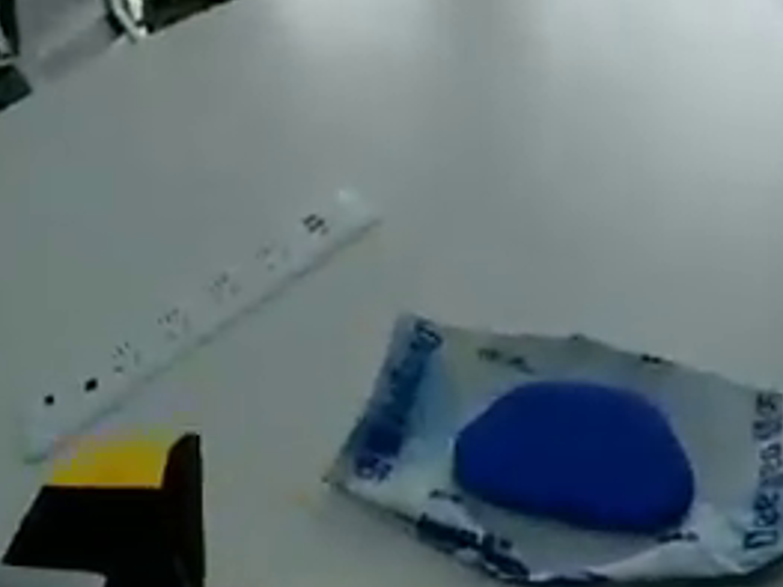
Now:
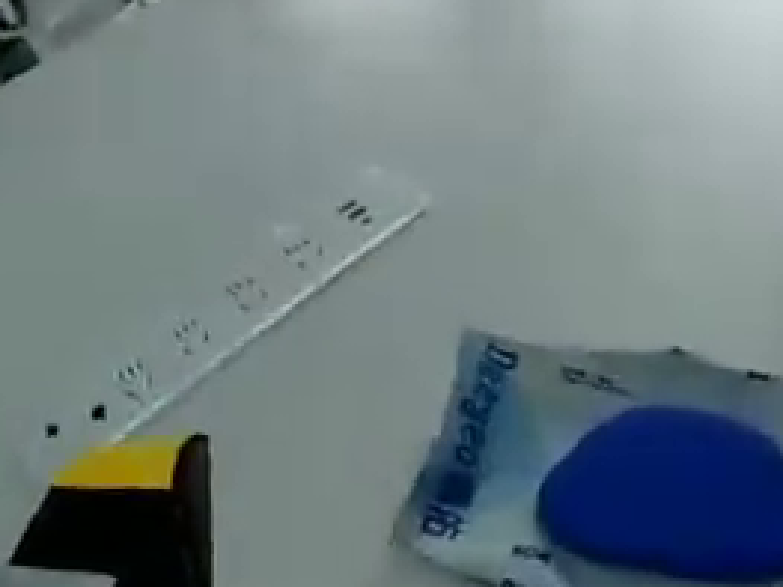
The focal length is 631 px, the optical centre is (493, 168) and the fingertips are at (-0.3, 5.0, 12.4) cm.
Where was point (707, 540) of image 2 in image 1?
[597, 492]
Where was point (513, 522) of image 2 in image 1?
[433, 471]
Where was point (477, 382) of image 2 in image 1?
[406, 356]
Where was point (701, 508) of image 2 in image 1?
[592, 464]
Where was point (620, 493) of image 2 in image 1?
[524, 451]
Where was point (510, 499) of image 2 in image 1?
[433, 452]
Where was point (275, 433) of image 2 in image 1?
[240, 398]
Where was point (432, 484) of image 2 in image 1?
[363, 436]
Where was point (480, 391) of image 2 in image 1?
[408, 363]
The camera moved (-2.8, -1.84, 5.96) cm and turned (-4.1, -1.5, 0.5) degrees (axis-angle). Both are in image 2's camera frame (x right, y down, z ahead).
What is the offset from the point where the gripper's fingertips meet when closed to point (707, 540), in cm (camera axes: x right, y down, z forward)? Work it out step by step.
Same point in image 1: (597, 492)
Lens distortion: too large to triangulate
Depth ≈ 20.3 cm
Right of the camera ≈ 8.3 cm
Down from the camera ≈ 14.4 cm
Offset = (right, down, depth) - fingertips = (8.3, 14.4, 20.3) - (-0.3, 5.0, 12.4) = (8.6, 9.4, 7.9) cm
Would closing now pinch that exact spot? no
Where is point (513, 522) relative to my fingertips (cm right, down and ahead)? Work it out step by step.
Same point in image 1: (433, 471)
Lens distortion: too large to triangulate
Depth ≈ 21.9 cm
Right of the camera ≈ 0.8 cm
Down from the camera ≈ 13.9 cm
Offset = (right, down, depth) - fingertips = (0.8, 13.9, 21.9) - (-0.3, 5.0, 12.4) = (1.1, 8.9, 9.5) cm
Would closing now pinch that exact spot? no
